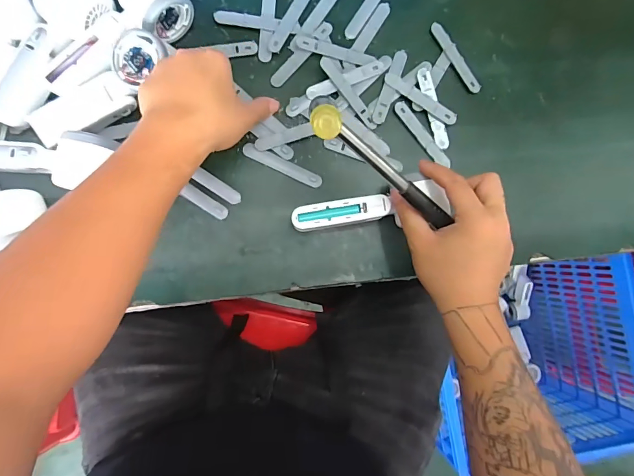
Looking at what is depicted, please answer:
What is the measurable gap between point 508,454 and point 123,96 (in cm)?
50.2

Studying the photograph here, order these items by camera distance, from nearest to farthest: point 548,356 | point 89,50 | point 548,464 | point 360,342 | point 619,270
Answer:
point 548,464, point 89,50, point 360,342, point 619,270, point 548,356

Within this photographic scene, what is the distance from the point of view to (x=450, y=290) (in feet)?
1.151

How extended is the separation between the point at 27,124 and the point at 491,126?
518 mm

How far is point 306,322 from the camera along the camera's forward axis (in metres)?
0.640

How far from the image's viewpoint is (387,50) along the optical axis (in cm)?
45.1

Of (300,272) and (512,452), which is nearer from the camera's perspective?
(512,452)

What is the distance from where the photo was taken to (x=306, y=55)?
438 millimetres

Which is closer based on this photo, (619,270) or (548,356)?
(619,270)

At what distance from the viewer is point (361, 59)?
1.444 feet

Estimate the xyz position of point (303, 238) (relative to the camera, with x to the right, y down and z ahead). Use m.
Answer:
(-0.016, 0.000, 0.430)

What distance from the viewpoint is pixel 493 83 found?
0.462 meters

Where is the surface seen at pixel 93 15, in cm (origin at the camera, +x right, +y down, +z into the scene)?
(-22.8, -22.6, 38.8)

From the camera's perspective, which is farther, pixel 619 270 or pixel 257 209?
pixel 619 270

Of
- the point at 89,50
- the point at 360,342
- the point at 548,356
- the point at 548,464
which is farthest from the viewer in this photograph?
the point at 548,356

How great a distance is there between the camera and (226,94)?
35.7cm

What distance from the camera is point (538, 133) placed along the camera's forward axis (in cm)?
46.7

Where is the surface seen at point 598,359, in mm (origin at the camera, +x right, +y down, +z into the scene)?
(718, 310, 972)

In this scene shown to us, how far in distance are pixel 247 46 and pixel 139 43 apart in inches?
4.55

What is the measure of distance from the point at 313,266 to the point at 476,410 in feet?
0.695

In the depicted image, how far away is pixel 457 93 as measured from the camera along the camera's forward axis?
45.2 centimetres

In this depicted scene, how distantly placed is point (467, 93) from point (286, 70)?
21.6cm
